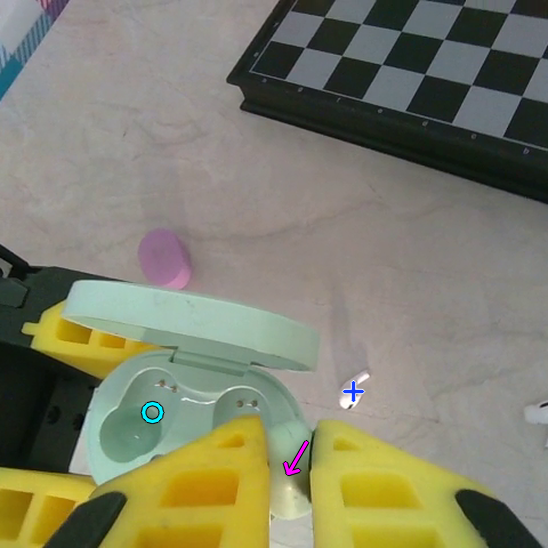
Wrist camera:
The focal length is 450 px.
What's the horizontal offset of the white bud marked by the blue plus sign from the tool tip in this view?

Right: 51 mm.

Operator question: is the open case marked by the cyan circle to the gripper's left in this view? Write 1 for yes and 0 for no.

1

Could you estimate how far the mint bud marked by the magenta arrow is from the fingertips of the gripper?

About 12 mm.

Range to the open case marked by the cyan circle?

About 104 mm.

